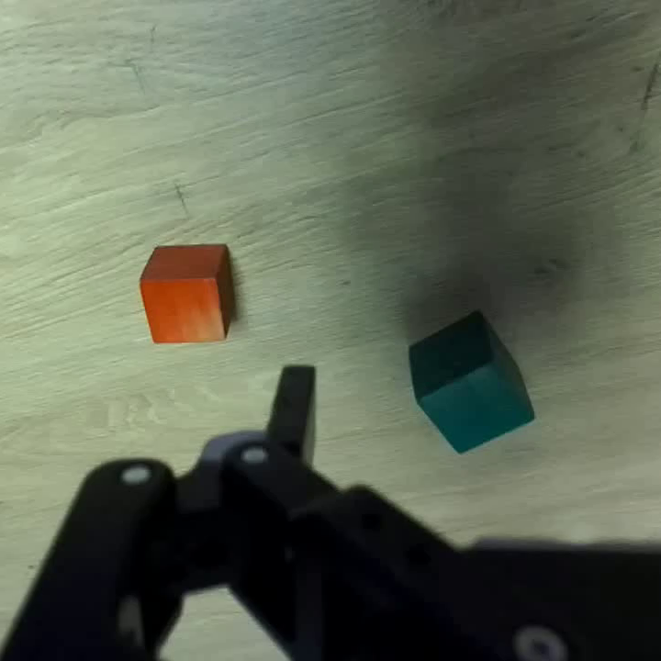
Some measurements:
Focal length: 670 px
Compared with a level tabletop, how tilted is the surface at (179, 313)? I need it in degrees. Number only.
2
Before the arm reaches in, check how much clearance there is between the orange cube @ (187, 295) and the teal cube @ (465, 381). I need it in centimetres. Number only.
10.4
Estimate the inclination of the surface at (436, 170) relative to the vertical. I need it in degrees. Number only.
90
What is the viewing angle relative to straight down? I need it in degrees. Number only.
34
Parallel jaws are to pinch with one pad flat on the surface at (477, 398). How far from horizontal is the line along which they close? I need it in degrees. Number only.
84
